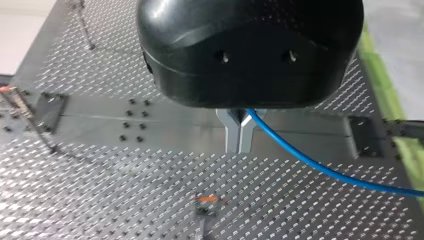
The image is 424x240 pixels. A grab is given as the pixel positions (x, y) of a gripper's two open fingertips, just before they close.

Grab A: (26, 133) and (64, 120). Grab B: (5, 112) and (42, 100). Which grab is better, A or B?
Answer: B

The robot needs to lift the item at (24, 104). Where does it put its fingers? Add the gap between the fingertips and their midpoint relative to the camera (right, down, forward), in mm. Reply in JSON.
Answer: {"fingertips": [[13, 112], [35, 105]], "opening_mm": 32, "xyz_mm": [-296, -28, 477]}

